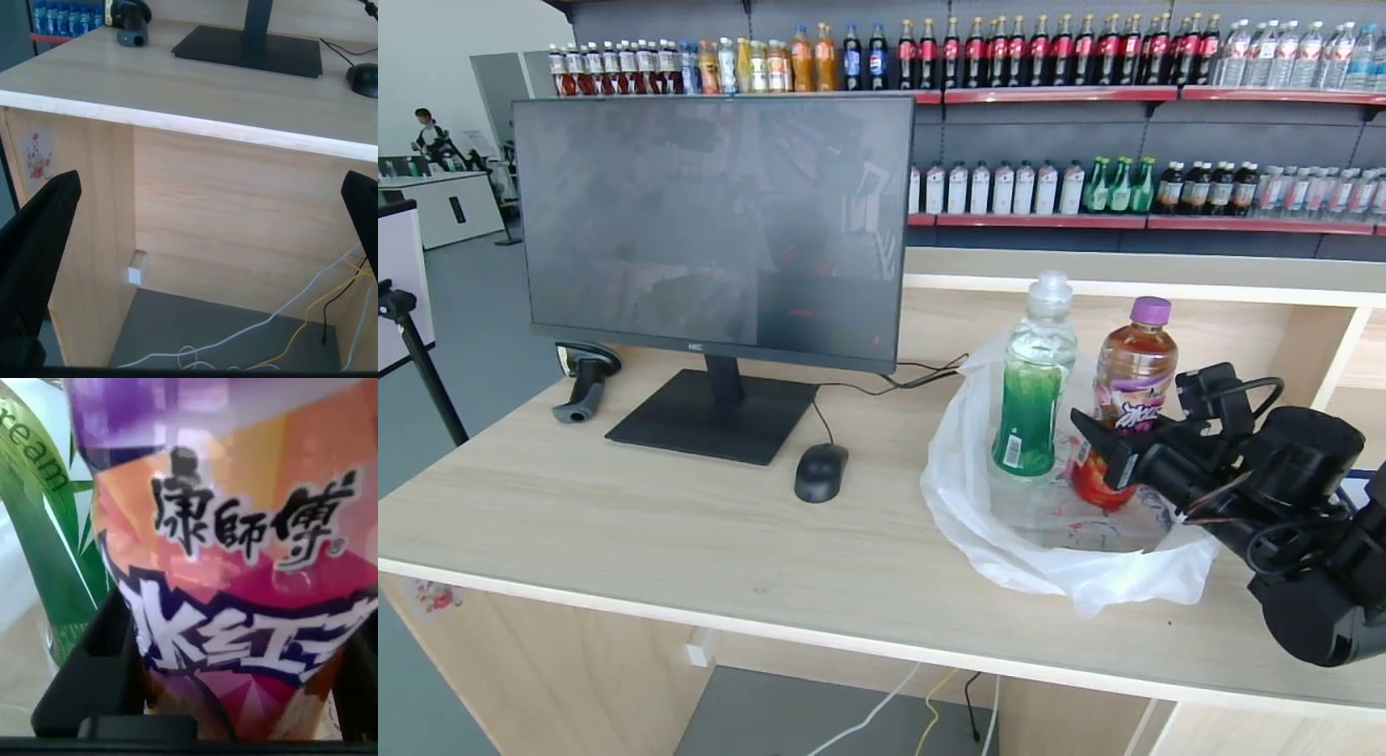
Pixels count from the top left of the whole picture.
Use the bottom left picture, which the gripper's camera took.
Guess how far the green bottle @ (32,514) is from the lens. I'd say 10.8 centimeters.
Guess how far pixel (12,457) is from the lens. I'd say 9.6 centimeters.
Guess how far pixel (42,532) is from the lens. I'd say 11.1 centimeters.
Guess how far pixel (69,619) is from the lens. I'd say 13.3 centimeters.
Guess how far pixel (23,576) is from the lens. I'd say 17.6 centimeters.
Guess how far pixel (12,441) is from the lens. I'd say 9.2 centimeters.
